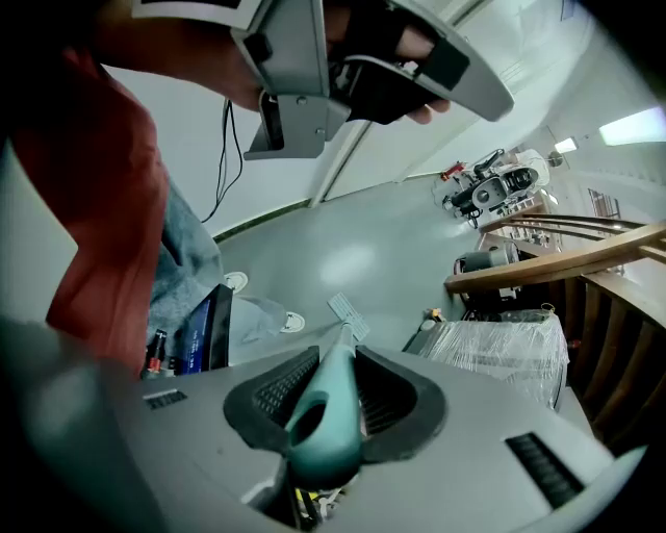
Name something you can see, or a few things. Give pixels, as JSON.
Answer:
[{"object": "flat mop", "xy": [324, 414]}]

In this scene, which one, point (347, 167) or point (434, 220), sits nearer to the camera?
point (347, 167)

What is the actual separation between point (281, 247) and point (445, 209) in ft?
8.63

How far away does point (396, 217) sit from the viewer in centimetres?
166.4

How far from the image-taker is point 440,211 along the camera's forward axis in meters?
2.13

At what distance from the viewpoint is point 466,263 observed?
5.877 feet

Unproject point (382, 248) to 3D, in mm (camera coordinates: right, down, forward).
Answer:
(465, -159, 1471)

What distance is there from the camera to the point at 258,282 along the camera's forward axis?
1.00 metres

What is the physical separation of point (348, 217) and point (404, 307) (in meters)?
1.01

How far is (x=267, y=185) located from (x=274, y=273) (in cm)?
57.0

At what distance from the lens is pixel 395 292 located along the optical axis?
4.653ft

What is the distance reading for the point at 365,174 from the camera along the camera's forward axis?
3.957ft

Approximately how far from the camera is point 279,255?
109.7cm

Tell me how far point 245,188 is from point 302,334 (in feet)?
3.16

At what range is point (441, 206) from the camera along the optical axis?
7.201ft

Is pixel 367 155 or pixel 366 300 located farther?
pixel 366 300

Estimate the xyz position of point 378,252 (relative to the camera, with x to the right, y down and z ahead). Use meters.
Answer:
(0.413, -0.116, 1.438)
